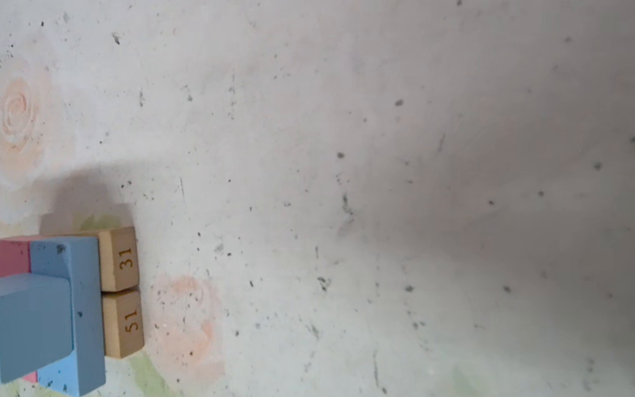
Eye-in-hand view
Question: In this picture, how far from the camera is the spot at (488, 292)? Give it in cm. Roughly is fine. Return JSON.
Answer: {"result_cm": 13}

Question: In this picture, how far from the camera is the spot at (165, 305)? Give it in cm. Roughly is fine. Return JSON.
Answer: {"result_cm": 17}

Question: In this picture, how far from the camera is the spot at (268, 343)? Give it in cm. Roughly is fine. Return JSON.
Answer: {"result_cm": 16}

